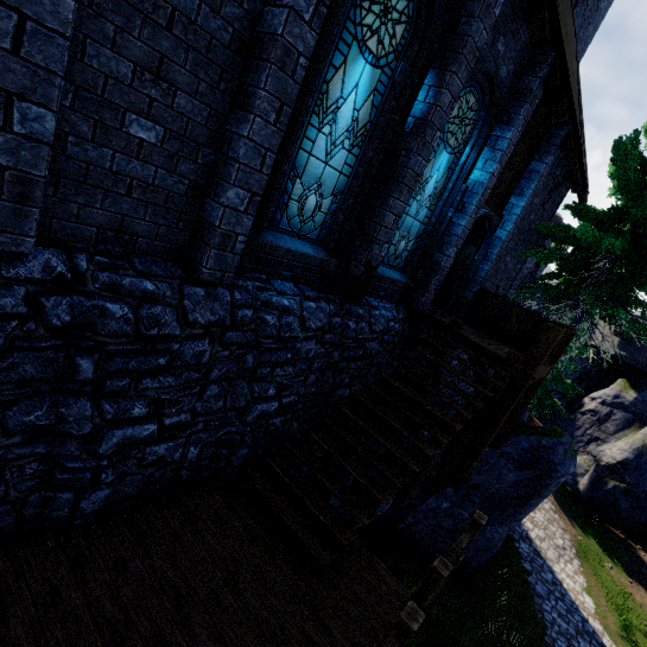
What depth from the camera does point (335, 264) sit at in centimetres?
653

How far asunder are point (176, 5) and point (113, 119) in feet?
3.69

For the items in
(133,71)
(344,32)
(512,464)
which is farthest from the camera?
(512,464)

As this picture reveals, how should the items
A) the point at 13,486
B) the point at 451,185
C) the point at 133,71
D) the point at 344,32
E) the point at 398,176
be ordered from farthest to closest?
the point at 451,185 > the point at 398,176 > the point at 344,32 > the point at 13,486 > the point at 133,71

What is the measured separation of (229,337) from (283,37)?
3.28m

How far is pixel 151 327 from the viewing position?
4205 mm

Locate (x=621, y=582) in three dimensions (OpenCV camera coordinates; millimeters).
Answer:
(13594, 11819, 15999)

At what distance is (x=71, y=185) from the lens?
3.65 m

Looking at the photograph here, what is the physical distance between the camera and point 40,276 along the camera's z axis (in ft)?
11.6

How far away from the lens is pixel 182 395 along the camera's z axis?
16.0 feet

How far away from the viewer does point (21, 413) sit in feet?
12.0

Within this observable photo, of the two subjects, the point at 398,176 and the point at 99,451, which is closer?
the point at 99,451

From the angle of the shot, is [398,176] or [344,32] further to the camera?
[398,176]

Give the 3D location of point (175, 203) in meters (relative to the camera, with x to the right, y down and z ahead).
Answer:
(-1.63, -1.31, 4.37)

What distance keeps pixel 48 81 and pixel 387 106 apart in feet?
14.5

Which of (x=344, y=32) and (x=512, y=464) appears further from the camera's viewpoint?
(x=512, y=464)

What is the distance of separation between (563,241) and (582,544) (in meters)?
14.8

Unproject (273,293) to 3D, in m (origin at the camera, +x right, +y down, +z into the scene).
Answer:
(-0.73, -0.42, 5.69)

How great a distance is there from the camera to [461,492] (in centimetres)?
1107

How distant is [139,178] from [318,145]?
97.8 inches

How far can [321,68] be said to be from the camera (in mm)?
4666

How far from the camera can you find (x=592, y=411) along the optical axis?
81.2 ft

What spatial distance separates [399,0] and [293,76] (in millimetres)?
2367
